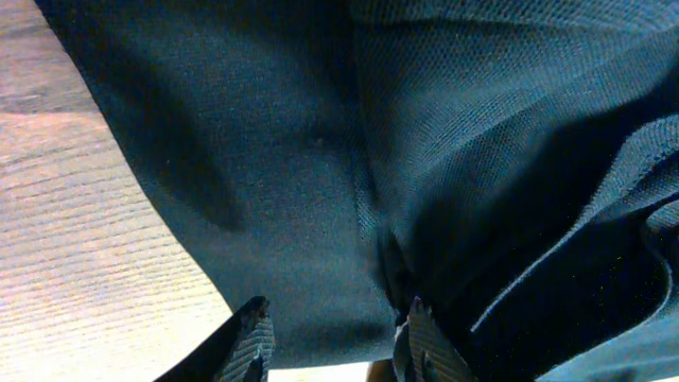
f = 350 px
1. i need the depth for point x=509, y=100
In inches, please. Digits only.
3.6
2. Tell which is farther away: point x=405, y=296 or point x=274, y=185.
point x=405, y=296
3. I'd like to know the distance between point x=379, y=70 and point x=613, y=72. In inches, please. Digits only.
2.7
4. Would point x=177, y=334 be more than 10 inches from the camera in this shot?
No
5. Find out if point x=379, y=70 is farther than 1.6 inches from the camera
Yes
